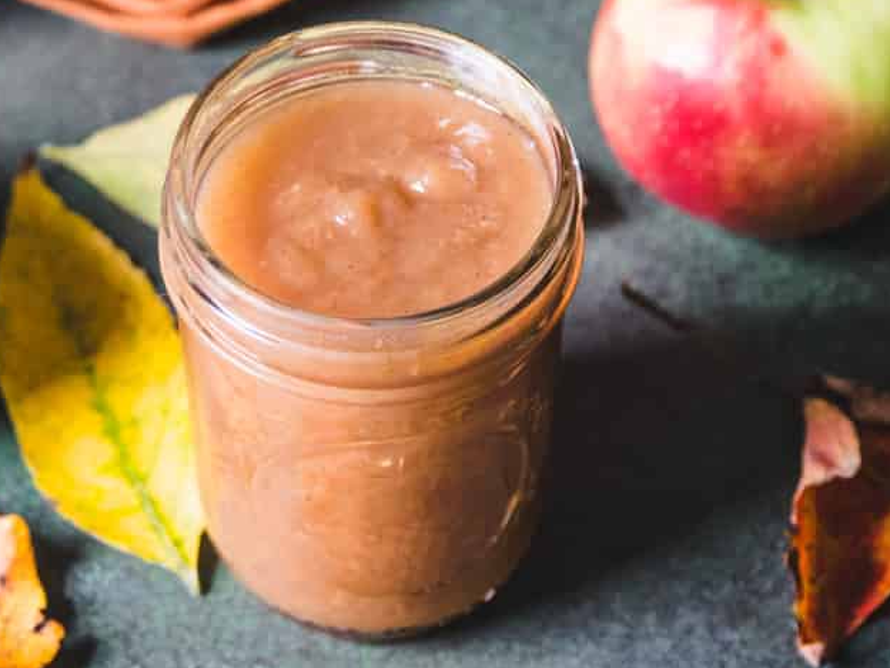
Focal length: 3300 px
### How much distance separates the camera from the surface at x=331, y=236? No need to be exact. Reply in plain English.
The camera is separated from the surface at x=331, y=236 by 56cm.

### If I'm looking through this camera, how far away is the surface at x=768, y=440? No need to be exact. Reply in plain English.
Along the camera's viewing axis, the surface at x=768, y=440 is 63cm out.

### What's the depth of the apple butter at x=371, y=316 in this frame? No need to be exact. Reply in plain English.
The apple butter at x=371, y=316 appears at a camera distance of 55cm.

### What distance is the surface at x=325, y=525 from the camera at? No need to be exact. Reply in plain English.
The distance from the camera to the surface at x=325, y=525 is 58cm.

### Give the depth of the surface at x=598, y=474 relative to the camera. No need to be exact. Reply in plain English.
The camera's distance to the surface at x=598, y=474 comes out to 63cm.

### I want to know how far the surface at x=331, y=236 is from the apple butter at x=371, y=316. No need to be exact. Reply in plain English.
The apple butter at x=371, y=316 lies at a distance from the surface at x=331, y=236 of about 2cm.

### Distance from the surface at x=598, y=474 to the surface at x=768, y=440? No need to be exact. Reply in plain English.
The direct distance between the surface at x=768, y=440 and the surface at x=598, y=474 works out to 3cm.

